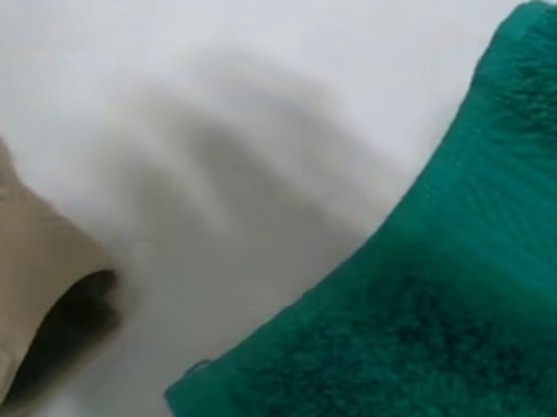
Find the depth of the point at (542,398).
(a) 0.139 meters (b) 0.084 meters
(a) 0.139 meters
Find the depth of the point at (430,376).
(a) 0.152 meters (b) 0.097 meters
(a) 0.152 meters
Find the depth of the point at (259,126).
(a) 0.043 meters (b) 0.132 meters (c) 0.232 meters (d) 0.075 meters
(c) 0.232 meters
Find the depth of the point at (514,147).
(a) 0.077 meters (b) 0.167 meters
(b) 0.167 meters
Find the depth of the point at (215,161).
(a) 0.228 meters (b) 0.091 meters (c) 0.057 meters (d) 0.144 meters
(a) 0.228 meters
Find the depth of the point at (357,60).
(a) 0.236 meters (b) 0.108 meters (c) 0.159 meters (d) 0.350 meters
(a) 0.236 meters
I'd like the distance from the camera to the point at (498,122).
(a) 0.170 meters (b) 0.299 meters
(a) 0.170 meters
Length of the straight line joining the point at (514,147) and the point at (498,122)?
0.007 meters.
